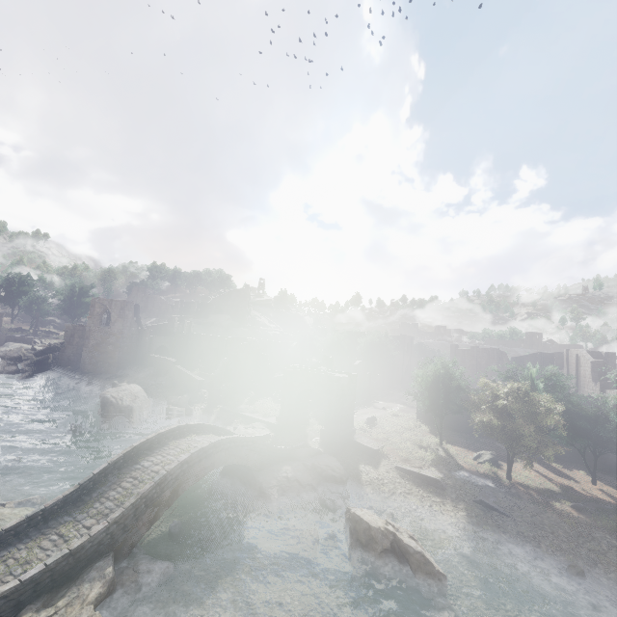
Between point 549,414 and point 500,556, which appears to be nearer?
point 500,556

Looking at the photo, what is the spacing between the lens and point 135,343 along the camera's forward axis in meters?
50.6

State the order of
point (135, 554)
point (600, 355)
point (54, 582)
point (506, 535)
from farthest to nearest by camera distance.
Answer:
point (600, 355)
point (506, 535)
point (135, 554)
point (54, 582)

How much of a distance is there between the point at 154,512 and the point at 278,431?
17.5 m

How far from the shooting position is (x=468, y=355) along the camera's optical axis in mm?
71000

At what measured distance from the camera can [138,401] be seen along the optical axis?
3553 cm

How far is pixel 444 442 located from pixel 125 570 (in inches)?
1177

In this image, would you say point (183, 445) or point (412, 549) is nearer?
point (412, 549)

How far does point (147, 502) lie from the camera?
14539 mm

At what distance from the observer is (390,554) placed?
53.4ft

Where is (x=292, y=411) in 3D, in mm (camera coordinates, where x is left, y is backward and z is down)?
(1673, -32438, 10796)

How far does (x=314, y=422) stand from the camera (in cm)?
3409

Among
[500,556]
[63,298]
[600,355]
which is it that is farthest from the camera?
[63,298]

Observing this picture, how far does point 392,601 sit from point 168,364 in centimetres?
3933

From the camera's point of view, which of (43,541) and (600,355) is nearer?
(43,541)

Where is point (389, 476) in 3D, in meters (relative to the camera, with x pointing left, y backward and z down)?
(-6.49, -24.59, 13.41)

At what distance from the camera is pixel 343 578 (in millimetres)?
15867

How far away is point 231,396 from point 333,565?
2704 centimetres

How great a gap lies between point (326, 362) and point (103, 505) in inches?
1215

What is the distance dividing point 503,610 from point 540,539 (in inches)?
262

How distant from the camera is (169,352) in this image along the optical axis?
55.7m

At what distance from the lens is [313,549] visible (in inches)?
685

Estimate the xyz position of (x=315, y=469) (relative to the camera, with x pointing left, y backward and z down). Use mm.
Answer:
(-560, -23891, 12431)
